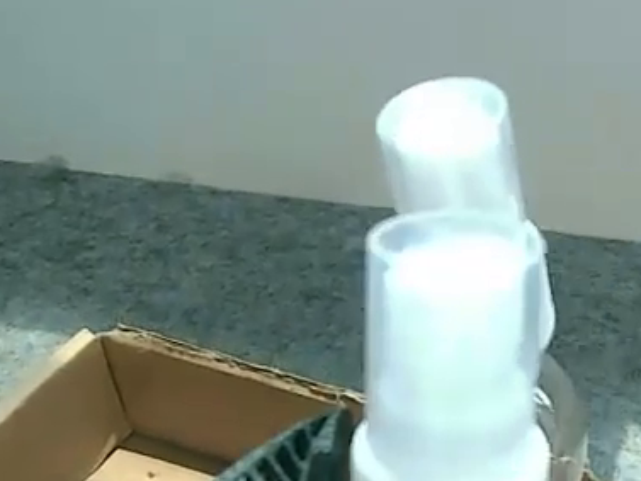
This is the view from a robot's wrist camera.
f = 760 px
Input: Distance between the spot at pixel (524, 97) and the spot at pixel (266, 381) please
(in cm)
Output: 16.8 centimeters.
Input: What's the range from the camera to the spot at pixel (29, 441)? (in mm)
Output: 211 millimeters.
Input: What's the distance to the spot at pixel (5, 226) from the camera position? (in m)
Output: 0.354 meters.
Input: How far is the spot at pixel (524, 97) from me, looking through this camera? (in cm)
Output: 30.9 centimeters.
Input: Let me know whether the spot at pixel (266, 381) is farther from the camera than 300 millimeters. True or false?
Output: False.
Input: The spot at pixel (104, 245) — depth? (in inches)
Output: 13.4 inches.
